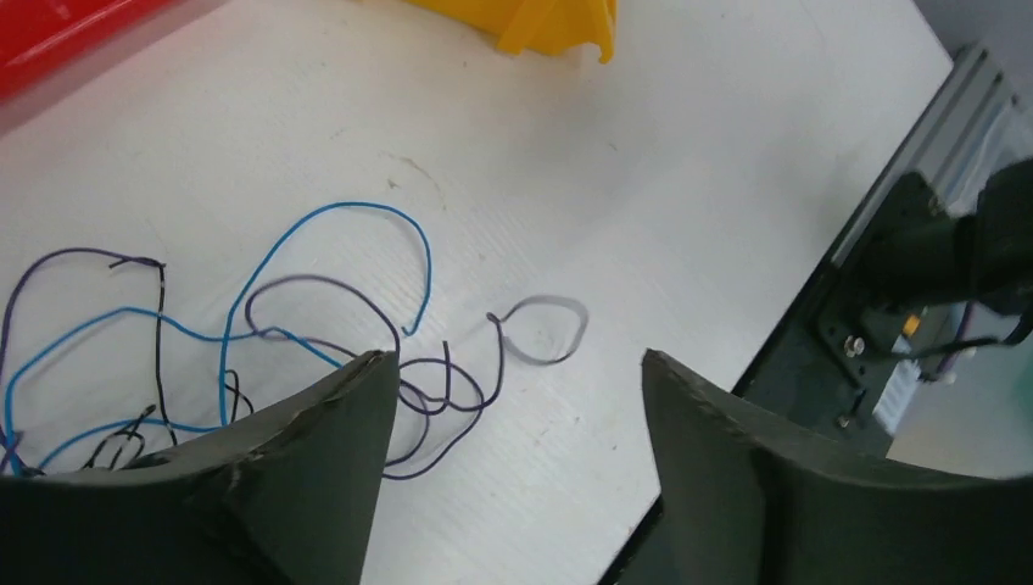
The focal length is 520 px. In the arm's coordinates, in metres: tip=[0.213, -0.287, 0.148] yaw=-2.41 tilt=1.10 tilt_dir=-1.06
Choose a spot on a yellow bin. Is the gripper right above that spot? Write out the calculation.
Yellow bin: pixel (547, 24)
Spot straight below the gripper: (415, 375)
Error right in the image ≈ 0.058 m
Error up in the image ≈ 0.191 m
Image right, in the arm's axes = (cos(yaw), sin(yaw)) = (cos(-2.41), sin(-2.41)) = (-0.744, -0.668)
Image up, in the arm's axes = (-sin(yaw), cos(yaw)) = (0.668, -0.744)
Move = error right × image right + error up × image up = 0.058 × (-0.744, -0.668) + 0.191 × (0.668, -0.744) = (0.084, -0.181) m
New position = tip + move = (0.213, -0.287) + (0.084, -0.181) = (0.297, -0.468) m
Length of the move = √(0.084² + (-0.181)²) = 0.200 m
Lined up (within 0.02 m)? 0.200 ≥ 0.02, so no
